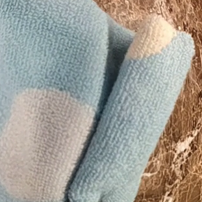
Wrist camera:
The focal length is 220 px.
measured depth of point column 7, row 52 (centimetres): 7.2
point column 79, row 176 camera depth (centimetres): 8.2
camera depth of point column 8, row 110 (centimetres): 7.2
